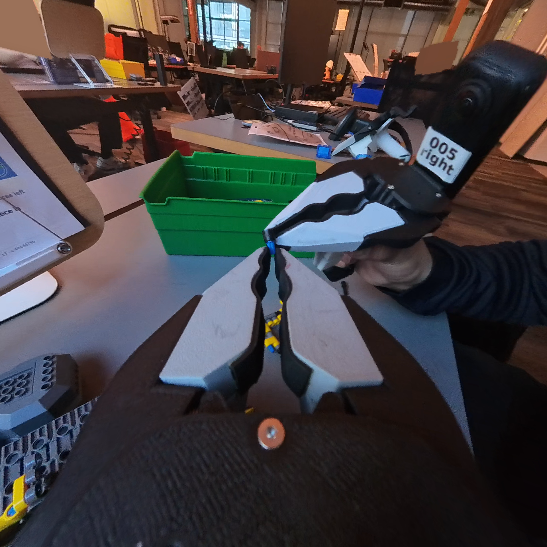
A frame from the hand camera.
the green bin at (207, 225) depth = 330 mm
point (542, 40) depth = 4006 mm
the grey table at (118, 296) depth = 297 mm
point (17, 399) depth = 169 mm
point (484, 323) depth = 644 mm
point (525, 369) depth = 1044 mm
